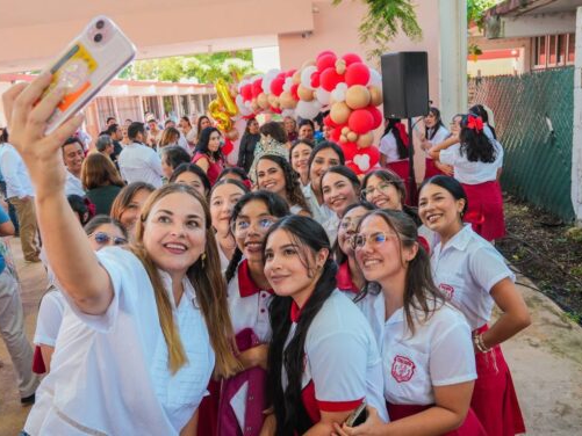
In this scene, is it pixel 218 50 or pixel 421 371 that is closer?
pixel 421 371

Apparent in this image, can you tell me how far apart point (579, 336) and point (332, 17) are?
676cm

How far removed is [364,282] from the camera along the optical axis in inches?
81.2

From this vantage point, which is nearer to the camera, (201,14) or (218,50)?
(201,14)

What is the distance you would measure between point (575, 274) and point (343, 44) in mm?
5550

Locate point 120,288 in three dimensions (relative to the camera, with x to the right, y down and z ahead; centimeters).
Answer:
(-37, 15, 112)

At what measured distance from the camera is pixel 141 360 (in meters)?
1.17

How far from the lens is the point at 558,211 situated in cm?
681

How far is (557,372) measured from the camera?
329 cm

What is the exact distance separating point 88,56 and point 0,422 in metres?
3.10

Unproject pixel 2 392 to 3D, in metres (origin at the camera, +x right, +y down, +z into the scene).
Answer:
(-1.94, 1.18, 3.52)

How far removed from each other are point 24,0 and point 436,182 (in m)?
10.5

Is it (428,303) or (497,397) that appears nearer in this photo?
(428,303)

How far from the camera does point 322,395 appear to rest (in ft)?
4.58

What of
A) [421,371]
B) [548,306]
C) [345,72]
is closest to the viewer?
[421,371]

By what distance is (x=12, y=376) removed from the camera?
3.73 metres

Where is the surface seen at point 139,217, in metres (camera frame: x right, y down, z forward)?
(-0.44, 0.00, 1.54)

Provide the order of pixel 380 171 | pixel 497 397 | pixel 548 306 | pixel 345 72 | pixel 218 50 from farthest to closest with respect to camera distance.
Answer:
1. pixel 218 50
2. pixel 345 72
3. pixel 548 306
4. pixel 380 171
5. pixel 497 397

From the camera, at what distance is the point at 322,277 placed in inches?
63.7

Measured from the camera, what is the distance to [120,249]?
130 cm

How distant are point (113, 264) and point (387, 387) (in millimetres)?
922

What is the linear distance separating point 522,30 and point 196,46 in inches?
233

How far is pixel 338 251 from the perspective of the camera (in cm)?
223
